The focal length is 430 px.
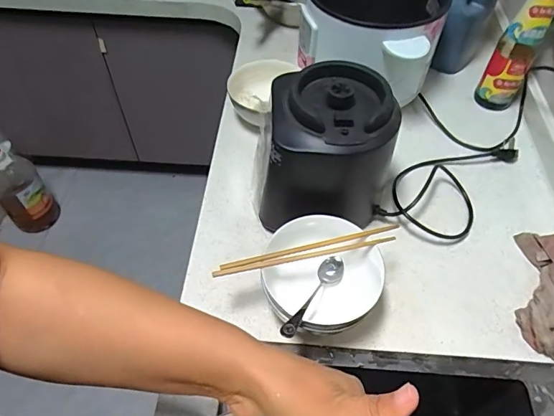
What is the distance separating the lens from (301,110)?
19.90 inches

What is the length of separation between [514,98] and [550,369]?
52.0 cm

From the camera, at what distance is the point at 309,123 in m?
0.505

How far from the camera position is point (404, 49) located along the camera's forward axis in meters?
0.676

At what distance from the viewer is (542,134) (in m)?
0.779

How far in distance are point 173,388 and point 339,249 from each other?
275 mm

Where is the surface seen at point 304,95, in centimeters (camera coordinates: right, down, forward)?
(3.6, -14.7, 55.9)

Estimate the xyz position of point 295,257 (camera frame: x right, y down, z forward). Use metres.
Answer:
(0.022, 0.060, 0.512)

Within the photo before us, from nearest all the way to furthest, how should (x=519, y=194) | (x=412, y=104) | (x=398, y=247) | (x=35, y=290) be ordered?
(x=35, y=290) → (x=398, y=247) → (x=519, y=194) → (x=412, y=104)

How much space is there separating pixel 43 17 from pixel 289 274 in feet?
4.767

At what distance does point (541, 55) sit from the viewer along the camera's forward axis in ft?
2.523

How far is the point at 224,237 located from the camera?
2.101 feet

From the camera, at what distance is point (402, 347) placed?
1.787 ft

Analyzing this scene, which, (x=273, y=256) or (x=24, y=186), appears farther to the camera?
(x=24, y=186)

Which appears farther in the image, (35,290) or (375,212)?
(375,212)

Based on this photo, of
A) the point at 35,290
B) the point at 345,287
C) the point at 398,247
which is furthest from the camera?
the point at 398,247

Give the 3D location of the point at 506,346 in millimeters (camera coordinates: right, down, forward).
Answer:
(298, 179, 555)

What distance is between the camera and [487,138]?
0.838 m

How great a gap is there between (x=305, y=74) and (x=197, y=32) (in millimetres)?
788

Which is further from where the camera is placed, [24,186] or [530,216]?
[24,186]

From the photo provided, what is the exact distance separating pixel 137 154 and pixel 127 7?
23.28 inches

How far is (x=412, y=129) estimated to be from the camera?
0.787 meters

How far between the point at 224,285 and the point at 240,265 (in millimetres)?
105
